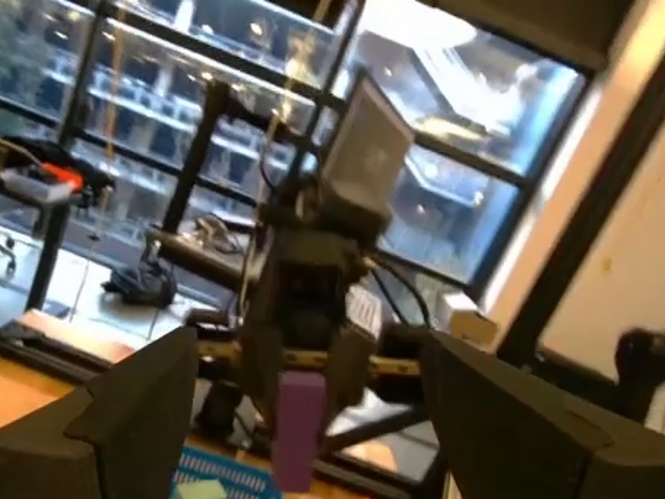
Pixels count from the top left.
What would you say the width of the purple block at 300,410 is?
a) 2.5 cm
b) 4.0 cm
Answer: a
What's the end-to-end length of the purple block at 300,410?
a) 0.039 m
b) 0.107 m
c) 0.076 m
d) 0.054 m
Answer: c
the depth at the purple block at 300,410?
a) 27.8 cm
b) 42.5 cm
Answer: a
